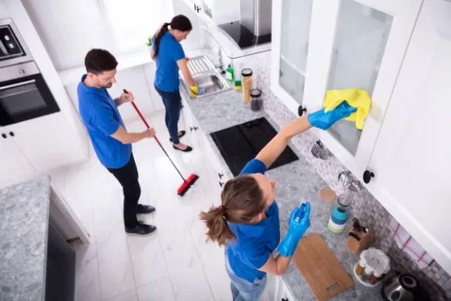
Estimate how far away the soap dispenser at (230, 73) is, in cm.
300.4
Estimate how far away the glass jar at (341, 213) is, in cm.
161.9
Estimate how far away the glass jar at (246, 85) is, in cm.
255.7
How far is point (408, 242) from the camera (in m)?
1.329
